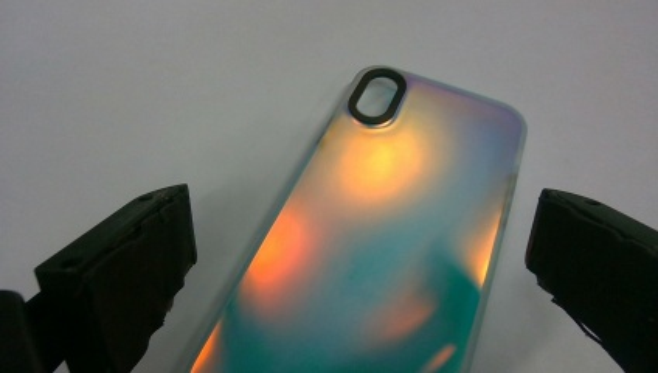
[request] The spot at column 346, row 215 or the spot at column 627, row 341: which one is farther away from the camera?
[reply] The spot at column 346, row 215
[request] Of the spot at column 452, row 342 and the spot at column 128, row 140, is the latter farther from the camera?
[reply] Yes
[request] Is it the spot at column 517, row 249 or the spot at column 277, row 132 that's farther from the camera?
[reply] The spot at column 277, row 132
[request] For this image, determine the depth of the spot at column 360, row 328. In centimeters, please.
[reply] 10.8 centimetres
